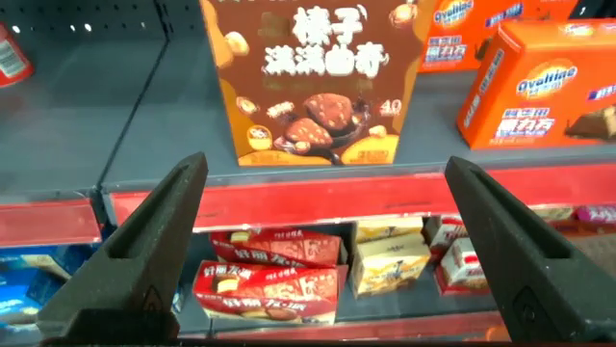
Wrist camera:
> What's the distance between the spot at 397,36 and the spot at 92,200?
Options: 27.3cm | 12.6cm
27.3cm
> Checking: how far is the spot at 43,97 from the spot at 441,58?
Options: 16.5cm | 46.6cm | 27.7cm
46.6cm
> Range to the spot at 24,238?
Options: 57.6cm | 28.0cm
28.0cm
